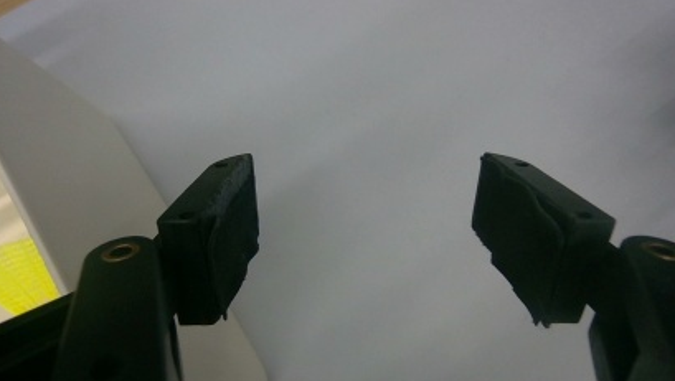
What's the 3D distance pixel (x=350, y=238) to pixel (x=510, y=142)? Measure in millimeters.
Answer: I'd say 137 millimeters.
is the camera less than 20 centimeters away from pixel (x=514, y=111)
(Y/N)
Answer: N
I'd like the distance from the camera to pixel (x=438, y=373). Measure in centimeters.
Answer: I'd say 22.7 centimeters.
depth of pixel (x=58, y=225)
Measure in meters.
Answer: About 0.102 meters.
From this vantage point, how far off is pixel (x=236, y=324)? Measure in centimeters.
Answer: Around 22.4 centimeters.
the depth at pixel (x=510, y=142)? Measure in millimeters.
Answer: Its depth is about 260 millimeters.
